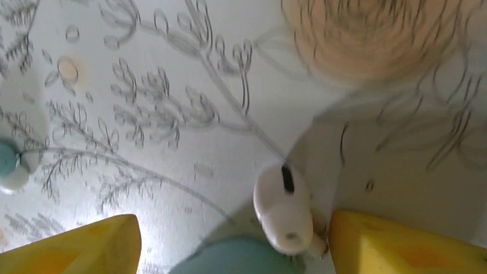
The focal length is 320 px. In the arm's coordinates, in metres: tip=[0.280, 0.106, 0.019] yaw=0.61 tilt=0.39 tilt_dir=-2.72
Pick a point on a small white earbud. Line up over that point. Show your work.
Small white earbud: at (280, 195)
Where the gripper would land: (247, 207)
Offset right in the picture ≈ 0.013 m
Offset up in the picture ≈ 0.015 m
Picture right, in the arm's axes = (cos(yaw), sin(yaw)) = (cos(0.61), sin(0.61)) = (0.820, 0.573)
Picture up, in the arm's axes = (-sin(yaw), cos(yaw)) = (-0.573, 0.820)
Move = offset right · picture right + offset up · picture up = 0.013 · (0.820, 0.573) + 0.015 · (-0.573, 0.820) = (0.002, 0.020) m
New position = tip + move = (0.280, 0.106) + (0.002, 0.020) = (0.282, 0.126) m
Length of the move = √(0.002² + 0.020²) = 0.02010 m
Lined up before the move (within 0.02 m)? 0.02010 ≥ 0.02, so no
